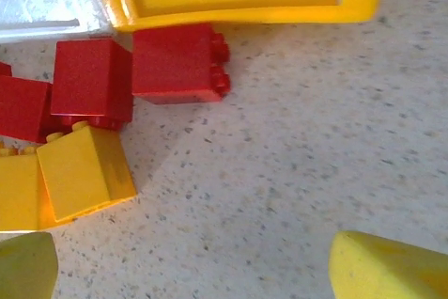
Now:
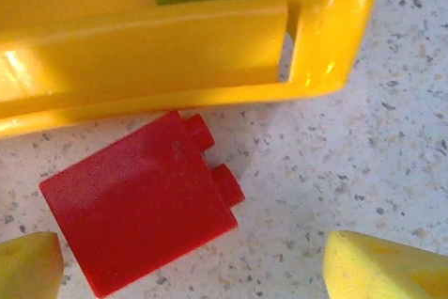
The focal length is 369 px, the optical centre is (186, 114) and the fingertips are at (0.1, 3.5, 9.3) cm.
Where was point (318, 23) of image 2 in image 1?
out of view
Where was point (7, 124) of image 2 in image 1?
[188, 16]
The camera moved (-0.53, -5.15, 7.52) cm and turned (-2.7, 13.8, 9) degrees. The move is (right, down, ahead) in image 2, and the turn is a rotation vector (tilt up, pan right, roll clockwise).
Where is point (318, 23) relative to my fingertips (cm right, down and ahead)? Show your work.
In image 1: out of view, so can't triangulate
Depth ~ 7.4 cm
Right of the camera = (x - centre x) * depth / focal length = (318 - 186) * 7.4 / 369 = 2.6 cm
Down from the camera = (y - centre y) * depth / focal length = (23 - 114) * 7.4 / 369 = -1.8 cm
Offset = (right, down, depth) - fingertips = (2.6, -1.8, 7.4) - (0.1, 3.5, 9.3) = (2.5, -5.3, -1.9) cm
Is that point where the fingertips would close? no
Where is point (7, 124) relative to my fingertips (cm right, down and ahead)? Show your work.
In image 1: (188, 16)
Lens distortion: small
Corrected for the turn = (188, 16) rotated by (2.7, -13.8, -9) degrees = (79, 2)
Shift in y = 2 - 124 = -122 px
Pixels from centre = 2 - 114 = -112 px
Depth = (focal length * move down - pixels from centre * move ahead) / shift = (369 * (-5.15) - (-112) * 7.52) / (-122) = (-1900.35 - (-842.24)) / (-122) = -1058.11 / (-122) = 8.7 cm
Right of the camera = (x - centre x) * depth / focal length = (7 - 186) * 8.7 / 369 = -4.2 cm
Down from the camera = (y - centre y) * depth / focal length = (124 - 114) * 8.7 / 369 = 0.2 cm
Offset = (right, down, depth) - fingertips = (-4.2, 0.2, 8.7) - (0.1, 3.5, 9.3) = (-4.3, -3.3, -0.6) cm
Is that point where the fingertips would close? no
